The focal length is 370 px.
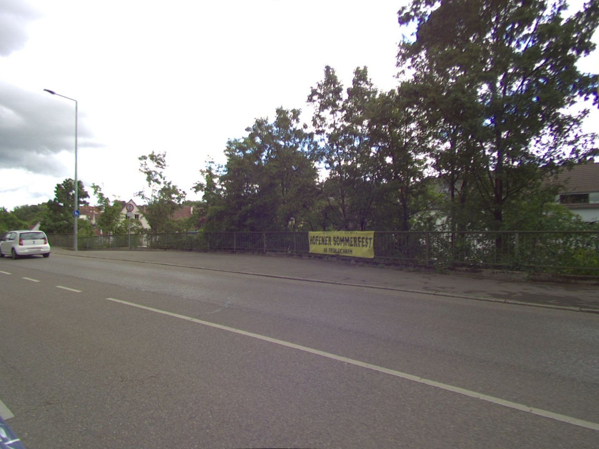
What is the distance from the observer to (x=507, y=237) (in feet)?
36.1

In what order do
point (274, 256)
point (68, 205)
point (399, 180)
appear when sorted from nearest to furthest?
point (399, 180) < point (274, 256) < point (68, 205)

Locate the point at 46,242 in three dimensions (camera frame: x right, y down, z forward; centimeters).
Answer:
(-1288, 89, 1829)

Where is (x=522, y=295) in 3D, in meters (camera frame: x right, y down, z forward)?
(4.45, 1.38, 7.77)

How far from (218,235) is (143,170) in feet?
47.6

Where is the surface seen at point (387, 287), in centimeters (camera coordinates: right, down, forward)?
(206, 144, 896)

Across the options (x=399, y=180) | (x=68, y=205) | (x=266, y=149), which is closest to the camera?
(x=399, y=180)

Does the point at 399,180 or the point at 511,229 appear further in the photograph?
the point at 399,180

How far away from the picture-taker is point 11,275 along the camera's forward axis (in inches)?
493

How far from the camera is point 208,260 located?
1692 centimetres

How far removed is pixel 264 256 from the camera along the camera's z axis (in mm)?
18876

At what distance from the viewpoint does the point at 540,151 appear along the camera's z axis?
37.1 ft

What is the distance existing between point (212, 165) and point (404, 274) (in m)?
18.3

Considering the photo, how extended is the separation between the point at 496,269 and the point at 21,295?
12.0 metres

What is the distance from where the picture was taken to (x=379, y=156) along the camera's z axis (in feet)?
63.5

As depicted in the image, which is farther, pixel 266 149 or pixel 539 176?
pixel 266 149

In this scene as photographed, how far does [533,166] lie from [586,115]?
2.08 m

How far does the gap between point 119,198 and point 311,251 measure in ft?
84.3

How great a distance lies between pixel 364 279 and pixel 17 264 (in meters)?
16.4

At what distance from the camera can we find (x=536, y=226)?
988 cm

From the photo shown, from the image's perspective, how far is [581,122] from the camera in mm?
10941

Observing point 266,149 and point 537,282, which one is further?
point 266,149

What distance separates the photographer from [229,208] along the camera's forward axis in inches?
885
